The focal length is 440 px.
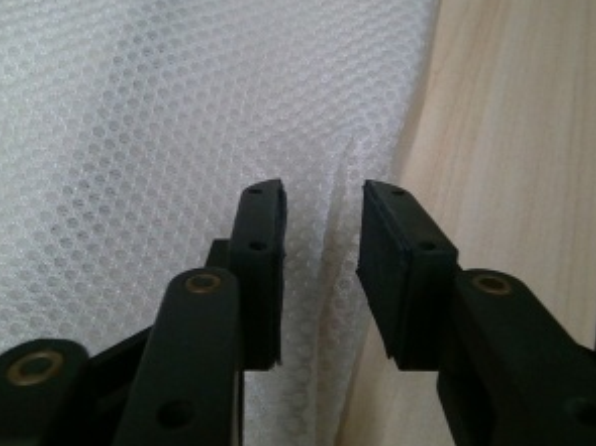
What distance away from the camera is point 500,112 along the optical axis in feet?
0.444

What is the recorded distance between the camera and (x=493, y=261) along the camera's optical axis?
0.126 meters

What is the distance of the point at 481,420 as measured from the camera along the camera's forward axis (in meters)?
0.067

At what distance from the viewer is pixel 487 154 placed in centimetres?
13.2

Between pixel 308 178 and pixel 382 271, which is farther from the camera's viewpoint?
pixel 308 178

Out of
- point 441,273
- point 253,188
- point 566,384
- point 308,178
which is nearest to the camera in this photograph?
point 566,384

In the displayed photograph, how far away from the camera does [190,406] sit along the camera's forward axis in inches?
1.98

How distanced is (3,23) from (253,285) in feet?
0.382

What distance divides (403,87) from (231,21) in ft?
0.184

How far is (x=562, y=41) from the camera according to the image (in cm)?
14.2

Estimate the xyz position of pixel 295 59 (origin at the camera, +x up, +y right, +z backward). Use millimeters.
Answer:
(49, -1, -132)

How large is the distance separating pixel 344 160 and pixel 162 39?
0.214 ft

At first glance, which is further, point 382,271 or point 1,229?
point 1,229

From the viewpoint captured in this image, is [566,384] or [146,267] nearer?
[566,384]

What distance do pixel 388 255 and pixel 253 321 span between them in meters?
0.028

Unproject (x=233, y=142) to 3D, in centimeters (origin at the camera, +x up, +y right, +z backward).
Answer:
(2.3, -1.9, -12.7)

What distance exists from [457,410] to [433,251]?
26 mm

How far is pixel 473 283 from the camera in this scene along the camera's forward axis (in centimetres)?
7.3

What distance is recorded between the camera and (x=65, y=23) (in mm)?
128

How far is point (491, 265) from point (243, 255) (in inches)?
3.20

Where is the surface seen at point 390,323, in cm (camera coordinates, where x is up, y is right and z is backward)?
(-1.9, 1.7, -8.2)

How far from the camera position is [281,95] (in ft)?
0.425

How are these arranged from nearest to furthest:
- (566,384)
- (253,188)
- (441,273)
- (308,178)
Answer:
(566,384)
(441,273)
(253,188)
(308,178)
